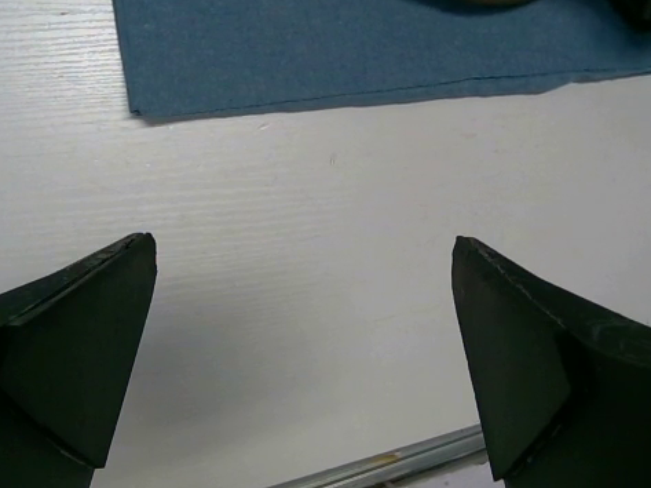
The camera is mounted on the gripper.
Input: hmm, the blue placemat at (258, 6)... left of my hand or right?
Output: left
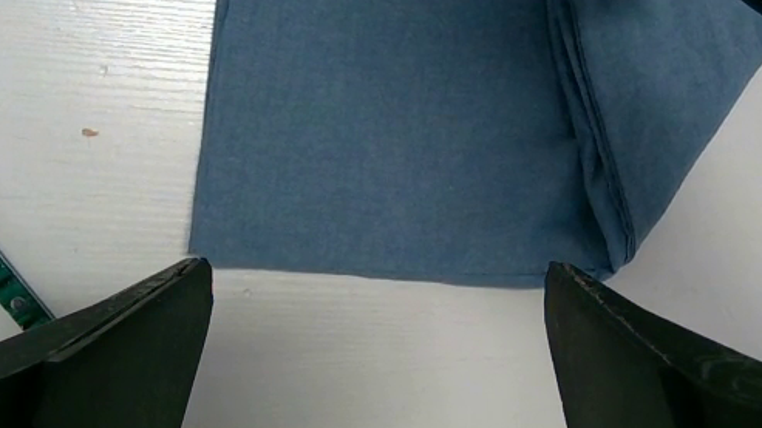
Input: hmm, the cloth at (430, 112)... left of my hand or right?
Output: right
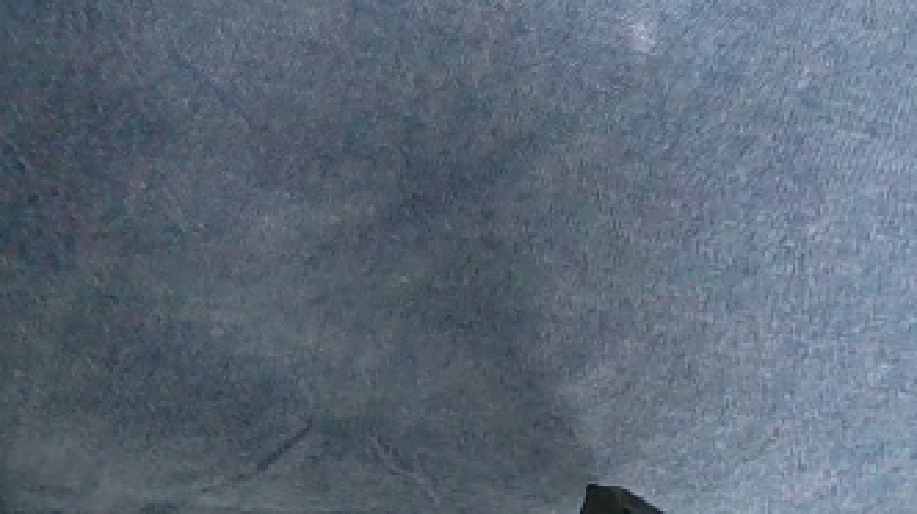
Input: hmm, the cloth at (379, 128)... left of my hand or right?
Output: right
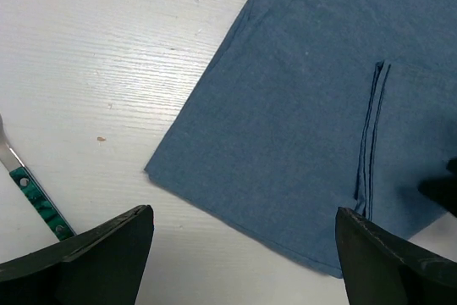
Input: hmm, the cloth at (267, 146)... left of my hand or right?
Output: right
